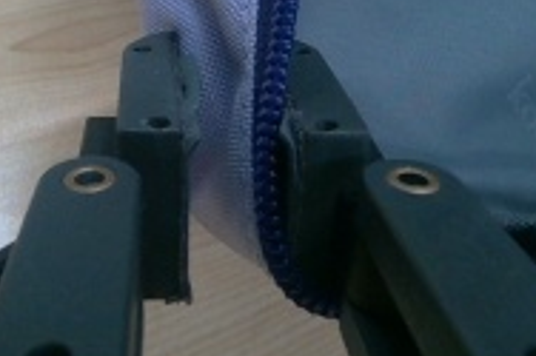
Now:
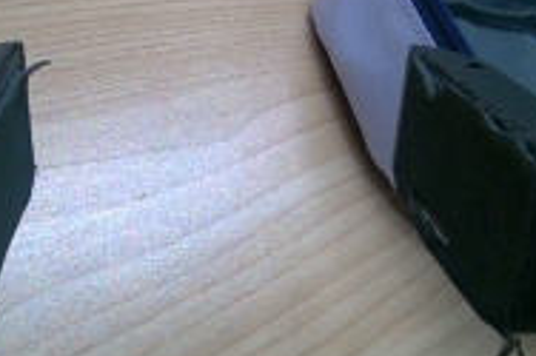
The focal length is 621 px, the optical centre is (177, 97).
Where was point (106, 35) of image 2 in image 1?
out of view
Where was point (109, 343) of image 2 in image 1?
out of view
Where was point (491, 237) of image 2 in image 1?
on the gripper
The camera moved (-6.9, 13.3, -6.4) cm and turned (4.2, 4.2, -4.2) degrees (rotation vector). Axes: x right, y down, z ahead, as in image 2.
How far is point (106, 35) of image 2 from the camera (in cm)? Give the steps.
Same point in image 1: out of view, so can't triangulate
Depth ~ 18.2 cm
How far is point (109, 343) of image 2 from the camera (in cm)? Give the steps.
Same point in image 1: out of view, so can't triangulate
Depth ~ 13.5 cm
